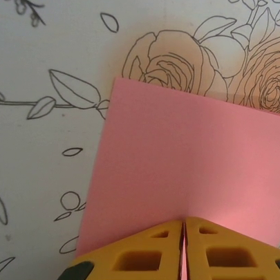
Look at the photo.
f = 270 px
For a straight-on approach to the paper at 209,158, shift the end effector 0.7 cm right and 2.8 cm up.
